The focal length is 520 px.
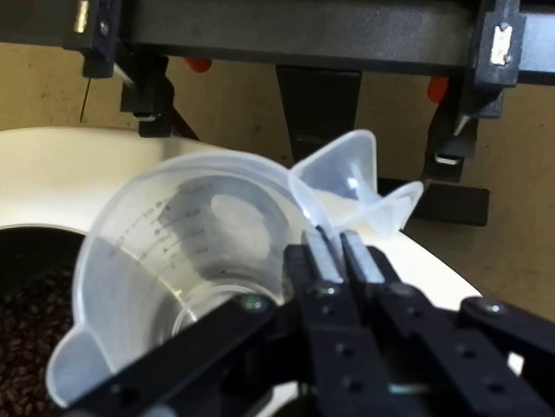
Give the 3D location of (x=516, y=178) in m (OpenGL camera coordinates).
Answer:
(0.485, 0.060, -1.110)

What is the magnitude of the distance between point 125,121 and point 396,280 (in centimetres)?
107.4

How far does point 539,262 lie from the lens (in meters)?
1.056

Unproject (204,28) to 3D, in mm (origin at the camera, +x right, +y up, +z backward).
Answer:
(-42, 103, -297)

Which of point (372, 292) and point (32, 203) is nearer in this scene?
point (372, 292)

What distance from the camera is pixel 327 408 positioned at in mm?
84

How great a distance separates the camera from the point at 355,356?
9.8cm

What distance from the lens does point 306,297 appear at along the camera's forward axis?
128mm

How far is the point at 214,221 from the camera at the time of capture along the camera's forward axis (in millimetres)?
201

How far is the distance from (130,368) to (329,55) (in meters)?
0.229

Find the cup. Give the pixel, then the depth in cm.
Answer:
(197,228), 20.2 cm

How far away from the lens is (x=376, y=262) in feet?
0.495

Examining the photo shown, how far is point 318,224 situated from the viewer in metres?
0.172

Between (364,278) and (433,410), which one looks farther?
(364,278)

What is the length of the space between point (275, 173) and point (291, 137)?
492 mm

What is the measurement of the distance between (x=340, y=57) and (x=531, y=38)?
95 millimetres

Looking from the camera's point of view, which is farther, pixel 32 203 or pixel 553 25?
pixel 32 203

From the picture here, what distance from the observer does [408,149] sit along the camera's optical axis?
115.1 centimetres
